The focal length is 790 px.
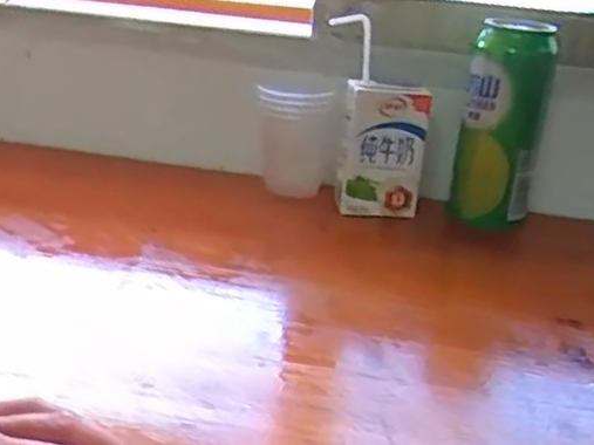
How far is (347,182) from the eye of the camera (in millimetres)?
664

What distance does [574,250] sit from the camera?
631 mm

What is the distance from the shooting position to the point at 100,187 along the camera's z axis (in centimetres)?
68.1

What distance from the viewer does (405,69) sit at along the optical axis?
687 millimetres

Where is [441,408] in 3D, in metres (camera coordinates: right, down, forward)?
(0.077, 0.099, 0.423)

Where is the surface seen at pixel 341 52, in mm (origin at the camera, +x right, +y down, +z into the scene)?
(39, -150, 698)

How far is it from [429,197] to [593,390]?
29.4cm

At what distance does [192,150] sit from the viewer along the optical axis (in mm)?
765

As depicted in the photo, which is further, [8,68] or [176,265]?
[8,68]

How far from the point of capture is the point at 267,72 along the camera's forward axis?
69.5 cm

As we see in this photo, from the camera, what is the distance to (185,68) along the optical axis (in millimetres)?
718

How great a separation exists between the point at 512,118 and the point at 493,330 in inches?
6.89

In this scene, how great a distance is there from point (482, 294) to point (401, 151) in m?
0.16

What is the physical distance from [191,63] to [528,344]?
39.2 cm

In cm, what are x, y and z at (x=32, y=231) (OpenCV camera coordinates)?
(-19.3, 0.6, 57.9)

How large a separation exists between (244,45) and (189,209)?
6.15 inches

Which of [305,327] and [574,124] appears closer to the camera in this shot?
[305,327]

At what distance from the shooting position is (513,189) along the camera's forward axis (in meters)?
0.63

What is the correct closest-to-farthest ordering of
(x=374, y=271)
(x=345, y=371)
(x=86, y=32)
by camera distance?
(x=345, y=371) → (x=374, y=271) → (x=86, y=32)

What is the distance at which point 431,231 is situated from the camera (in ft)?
2.14

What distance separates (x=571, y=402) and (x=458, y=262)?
0.17 meters

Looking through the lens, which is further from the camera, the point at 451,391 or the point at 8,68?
the point at 8,68

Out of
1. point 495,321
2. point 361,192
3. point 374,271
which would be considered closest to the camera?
point 495,321
